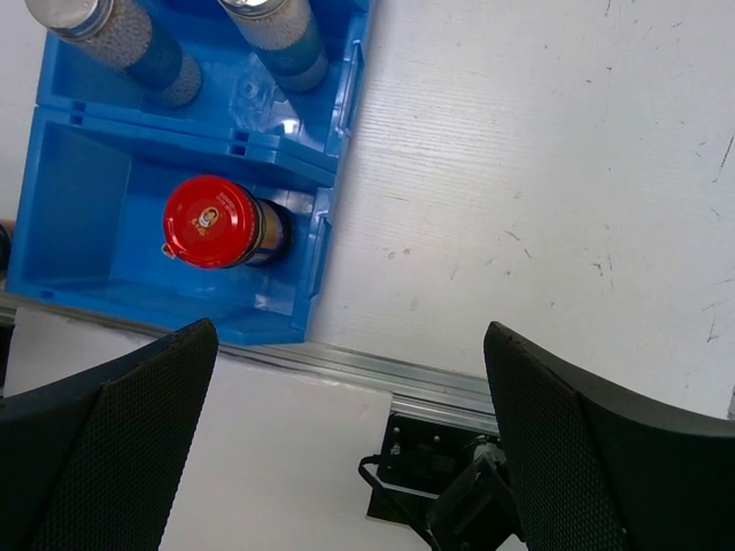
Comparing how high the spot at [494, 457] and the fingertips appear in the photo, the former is lower.
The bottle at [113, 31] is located 323 mm from the end effector's fingertips.
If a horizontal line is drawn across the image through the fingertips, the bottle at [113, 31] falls above it.
